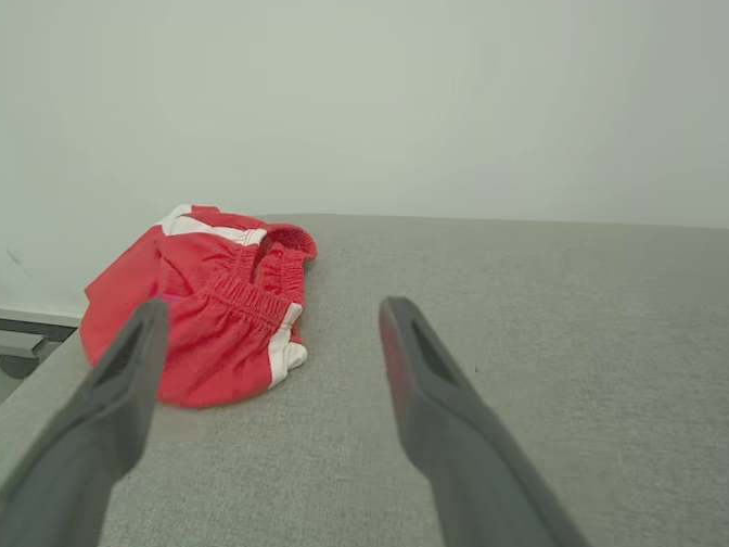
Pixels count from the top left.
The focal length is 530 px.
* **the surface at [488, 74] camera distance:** 66 cm
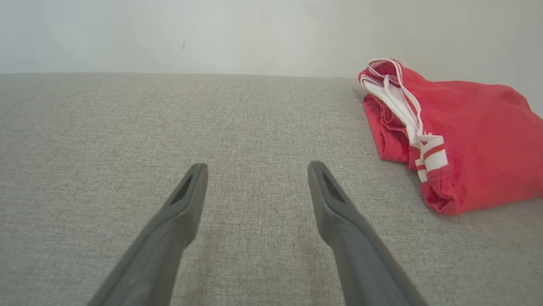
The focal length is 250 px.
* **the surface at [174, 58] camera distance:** 50 cm
